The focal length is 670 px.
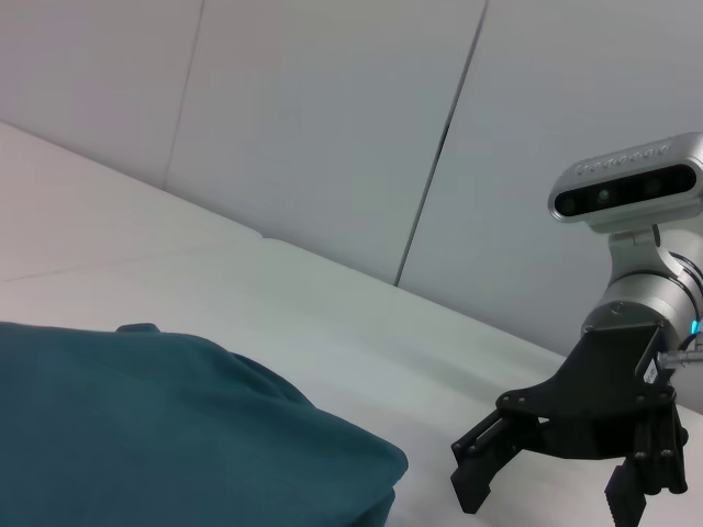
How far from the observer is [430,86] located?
2.673 feet

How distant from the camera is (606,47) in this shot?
73.6cm

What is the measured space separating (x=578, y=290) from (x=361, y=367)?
348 mm

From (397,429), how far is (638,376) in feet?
0.60

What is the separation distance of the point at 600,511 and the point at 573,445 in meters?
0.14

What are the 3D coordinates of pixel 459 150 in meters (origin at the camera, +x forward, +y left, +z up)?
(0.814, -0.140, 0.143)

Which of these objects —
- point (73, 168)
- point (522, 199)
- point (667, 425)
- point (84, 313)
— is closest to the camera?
point (667, 425)

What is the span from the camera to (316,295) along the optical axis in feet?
2.38

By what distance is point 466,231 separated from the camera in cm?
82.8

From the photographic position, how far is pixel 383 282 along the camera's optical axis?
860 millimetres

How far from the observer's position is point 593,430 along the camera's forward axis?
340 millimetres

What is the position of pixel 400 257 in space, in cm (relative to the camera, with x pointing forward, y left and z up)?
(86.7, -7.3, 1.5)

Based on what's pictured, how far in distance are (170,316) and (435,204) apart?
40.3 cm

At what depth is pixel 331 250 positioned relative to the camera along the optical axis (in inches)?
35.66

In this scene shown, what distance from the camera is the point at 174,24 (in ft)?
3.03

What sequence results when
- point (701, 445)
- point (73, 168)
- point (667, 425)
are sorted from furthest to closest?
point (73, 168) > point (701, 445) > point (667, 425)

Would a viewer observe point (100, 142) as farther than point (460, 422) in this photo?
Yes

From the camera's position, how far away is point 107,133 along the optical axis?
3.299 feet

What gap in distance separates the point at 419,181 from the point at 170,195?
36.1 cm

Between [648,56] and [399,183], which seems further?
[399,183]

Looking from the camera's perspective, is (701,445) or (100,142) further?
(100,142)

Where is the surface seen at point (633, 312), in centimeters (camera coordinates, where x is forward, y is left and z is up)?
(41.0, -17.6, -2.7)

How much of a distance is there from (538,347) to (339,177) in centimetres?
33.0
